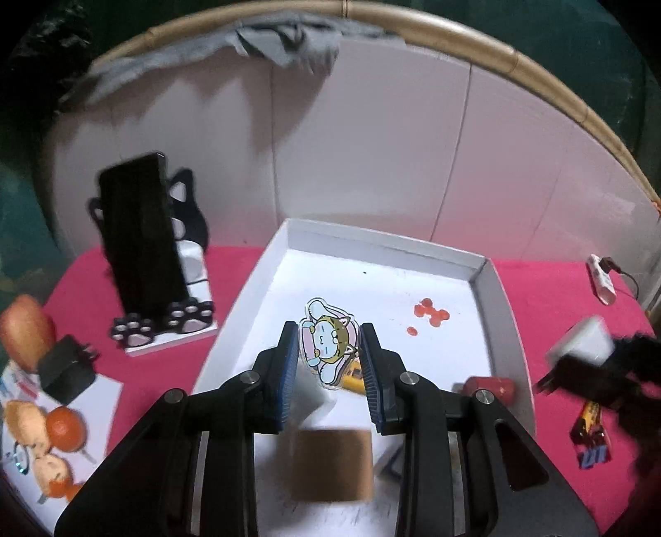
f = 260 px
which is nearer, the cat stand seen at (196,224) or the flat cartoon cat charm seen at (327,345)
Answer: the flat cartoon cat charm
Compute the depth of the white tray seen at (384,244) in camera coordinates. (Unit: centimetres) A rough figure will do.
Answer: approximately 28 cm
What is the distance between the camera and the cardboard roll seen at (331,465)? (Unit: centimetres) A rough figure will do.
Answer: approximately 11 cm
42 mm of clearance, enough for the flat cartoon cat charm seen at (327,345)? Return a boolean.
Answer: true
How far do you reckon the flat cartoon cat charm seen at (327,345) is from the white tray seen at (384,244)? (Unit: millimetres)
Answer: approximately 193 mm
